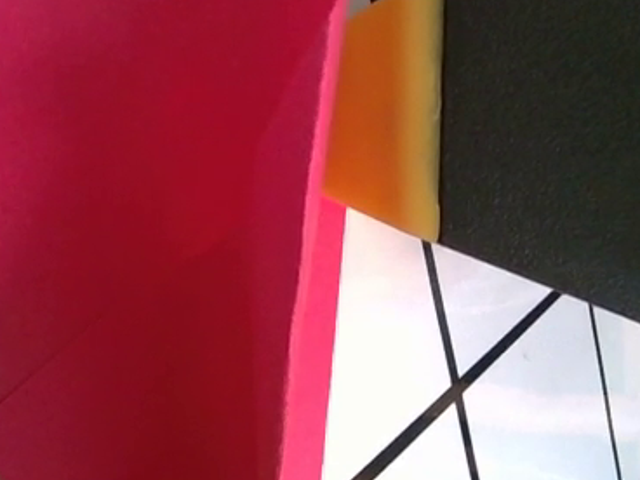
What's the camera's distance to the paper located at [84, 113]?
Approx. 3.6 in.
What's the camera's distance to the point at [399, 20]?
Approx. 3.7 in.
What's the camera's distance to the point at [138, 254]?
Approx. 3.8 in.
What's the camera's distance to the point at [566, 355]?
Approx. 8.9 in.
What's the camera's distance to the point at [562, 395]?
Approx. 8.7 in.
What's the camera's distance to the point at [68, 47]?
Approx. 3.6 in.
